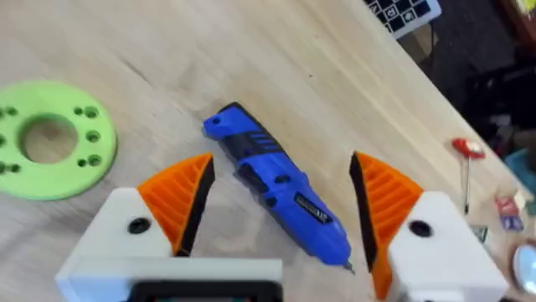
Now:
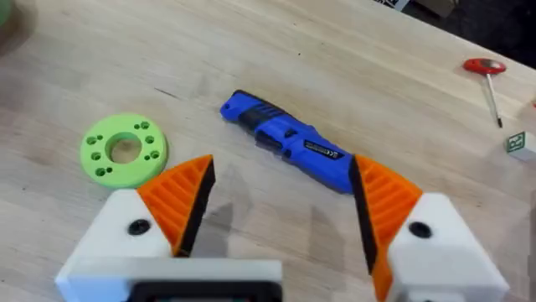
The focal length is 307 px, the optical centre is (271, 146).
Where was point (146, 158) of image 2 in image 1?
[81, 163]
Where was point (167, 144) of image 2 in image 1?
[116, 149]
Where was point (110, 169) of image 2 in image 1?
[16, 168]
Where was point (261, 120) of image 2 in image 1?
[253, 152]
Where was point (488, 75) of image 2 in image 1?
[470, 158]
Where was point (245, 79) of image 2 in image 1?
[242, 84]
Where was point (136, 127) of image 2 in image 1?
[76, 111]
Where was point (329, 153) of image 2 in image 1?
[319, 214]
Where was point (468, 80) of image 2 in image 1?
[452, 158]
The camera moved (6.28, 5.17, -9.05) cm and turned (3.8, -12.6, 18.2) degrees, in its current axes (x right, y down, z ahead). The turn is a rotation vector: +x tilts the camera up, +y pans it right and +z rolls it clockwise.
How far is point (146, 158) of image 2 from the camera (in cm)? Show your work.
In image 1: (81, 163)
Lens distortion: small
Without the rotation = (81, 163) rotated by (-3.8, 12.6, -18.2) degrees = (178, 224)
Shift in y = 224 - 158 = 66 px
Pixels from centre = 224 - 146 = 78 px
Depth = (focal length * move down - pixels from centre * move ahead) / shift = (307 * 5.17 - 78 * (-9.05)) / 66 = (1587.19 - (-705.9)) / 66 = 2293.09 / 66 = 34.7 cm
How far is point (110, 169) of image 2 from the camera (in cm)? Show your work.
In image 1: (16, 168)
Lens distortion: small
Without the rotation = (16, 168) rotated by (-3.8, 12.6, -18.2) degrees = (130, 244)
Shift in y = 244 - 169 = 75 px
Pixels from centre = 244 - 146 = 98 px
Depth = (focal length * move down - pixels from centre * move ahead) / shift = (307 * 5.17 - 98 * (-9.05)) / 75 = (1587.19 - (-886.9)) / 75 = 2474.09 / 75 = 33.0 cm
